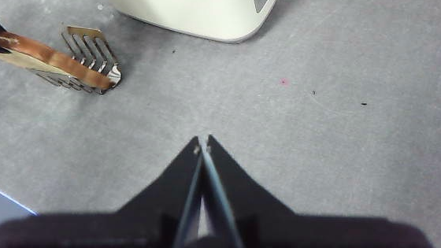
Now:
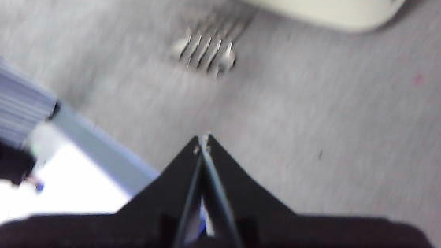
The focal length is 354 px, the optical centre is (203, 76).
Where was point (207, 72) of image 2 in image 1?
[92, 92]
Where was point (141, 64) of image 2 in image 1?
[18, 88]
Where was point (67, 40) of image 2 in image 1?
out of view
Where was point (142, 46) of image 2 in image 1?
[20, 69]
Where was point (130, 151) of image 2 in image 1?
[0, 185]
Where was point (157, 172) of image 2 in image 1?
[32, 204]
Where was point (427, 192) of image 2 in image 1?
[298, 182]
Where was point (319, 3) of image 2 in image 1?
[195, 14]
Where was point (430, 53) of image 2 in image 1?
[293, 58]
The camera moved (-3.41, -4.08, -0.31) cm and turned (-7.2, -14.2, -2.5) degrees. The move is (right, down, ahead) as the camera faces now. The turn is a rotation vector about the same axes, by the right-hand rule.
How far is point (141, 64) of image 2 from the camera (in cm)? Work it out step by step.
Match in image 1: (18, 88)
Lens distortion: small
Without the rotation = (18, 88) rotated by (7.2, 14.2, 2.5) degrees = (119, 39)
Disparity in y = 39 − 64 = -25 px
Pixels from centre = 39 − 76 = -37 px
Depth = (focal length × move down − pixels from centre × move ahead) ÷ disparity = (354 × (-4.08) − (-37) × (-0.31)) ÷ (-25) = (-1444.32 − 11.47) ÷ (-25) = -1455.79 ÷ (-25) = 58.2 cm
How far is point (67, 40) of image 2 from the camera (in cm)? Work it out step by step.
Match in image 1: out of view, so can't triangulate
Depth by eye ≈ 69.6 cm
